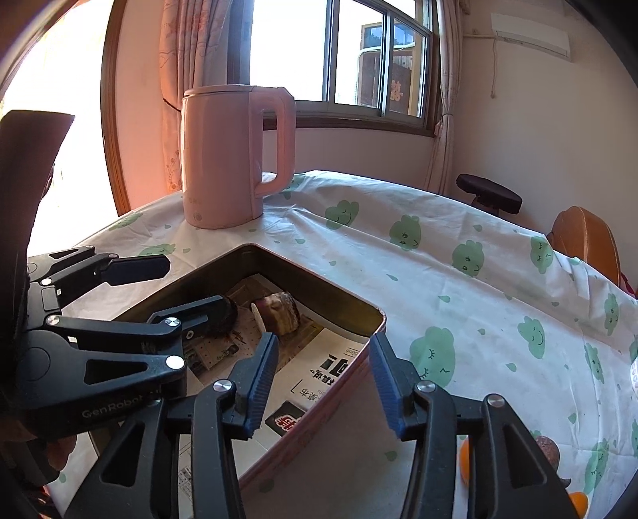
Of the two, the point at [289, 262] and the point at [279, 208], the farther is the point at [279, 208].
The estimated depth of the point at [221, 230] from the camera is 34.5 cm.
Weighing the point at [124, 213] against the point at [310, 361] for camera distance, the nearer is the point at [310, 361].
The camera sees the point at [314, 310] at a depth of 21.1 cm.
